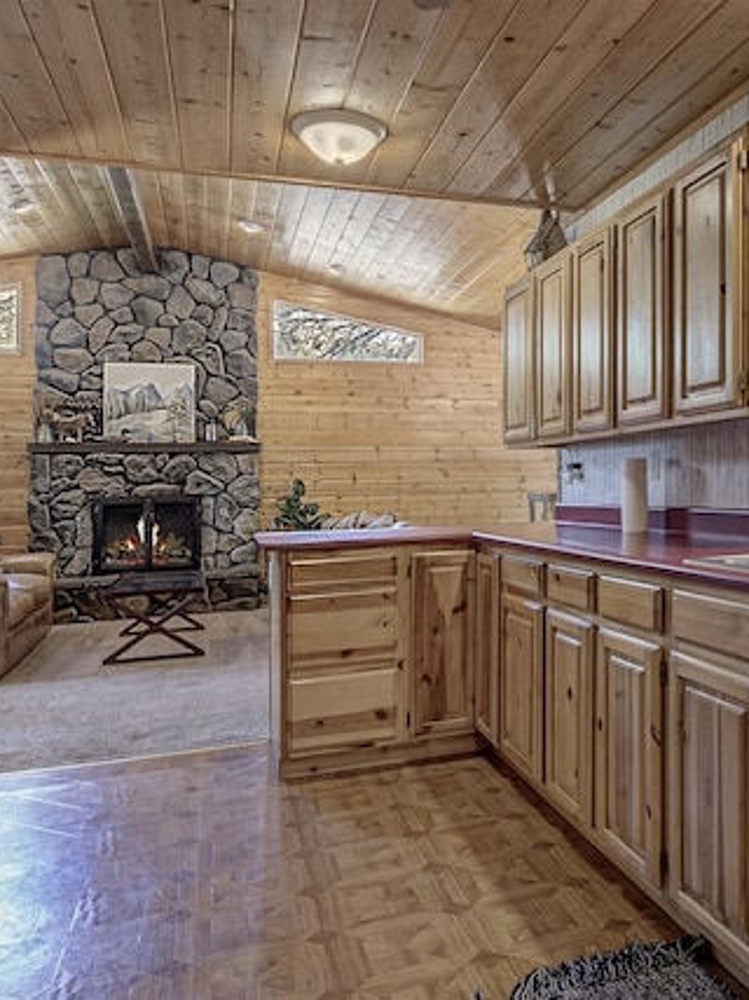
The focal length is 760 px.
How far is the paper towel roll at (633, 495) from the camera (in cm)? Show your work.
Edge pixels: (635, 458), (634, 534)
Actual size ≈ 30.3 cm
Size in the image = √((635 − 634)² + (534 − 458)²) = 76 px
Depth = focal length × actual size / size in the image = 760 × 30.3 / 76 = 303.0 cm
